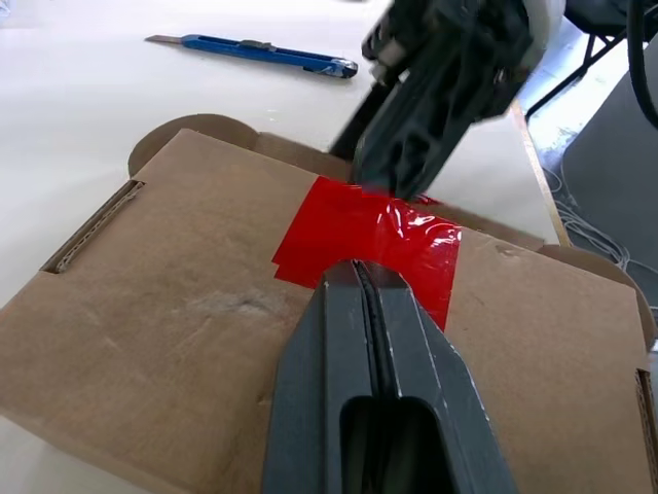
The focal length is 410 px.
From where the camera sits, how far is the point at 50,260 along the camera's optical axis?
10.3 centimetres

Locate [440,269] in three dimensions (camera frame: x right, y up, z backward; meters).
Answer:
(0.031, -0.006, -0.111)

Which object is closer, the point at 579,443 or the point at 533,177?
the point at 579,443

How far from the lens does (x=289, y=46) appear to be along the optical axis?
32.9 cm

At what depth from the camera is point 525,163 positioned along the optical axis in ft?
0.913

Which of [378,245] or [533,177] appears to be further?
[533,177]

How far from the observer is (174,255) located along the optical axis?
0.341 feet

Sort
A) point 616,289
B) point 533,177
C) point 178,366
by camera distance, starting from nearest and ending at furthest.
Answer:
point 178,366
point 616,289
point 533,177

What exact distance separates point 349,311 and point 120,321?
56mm

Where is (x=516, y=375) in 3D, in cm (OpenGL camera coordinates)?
(4.5, -3.0, -9.7)

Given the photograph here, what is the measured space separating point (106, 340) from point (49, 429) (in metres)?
0.019

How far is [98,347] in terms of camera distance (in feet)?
0.287

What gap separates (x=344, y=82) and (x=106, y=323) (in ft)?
0.890

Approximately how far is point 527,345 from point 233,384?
73 mm

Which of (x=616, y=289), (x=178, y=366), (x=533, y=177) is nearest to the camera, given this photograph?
(x=178, y=366)

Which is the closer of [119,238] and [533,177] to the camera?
[119,238]

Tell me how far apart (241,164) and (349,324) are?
82mm

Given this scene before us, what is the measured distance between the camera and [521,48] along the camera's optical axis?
0.124 meters

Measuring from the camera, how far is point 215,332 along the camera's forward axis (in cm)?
9.2

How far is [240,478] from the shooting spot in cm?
7.3

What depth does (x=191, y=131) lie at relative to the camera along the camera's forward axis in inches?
5.49

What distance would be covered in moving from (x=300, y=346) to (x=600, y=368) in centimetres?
8.3

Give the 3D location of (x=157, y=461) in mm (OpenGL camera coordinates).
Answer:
(-32, -40, -75)
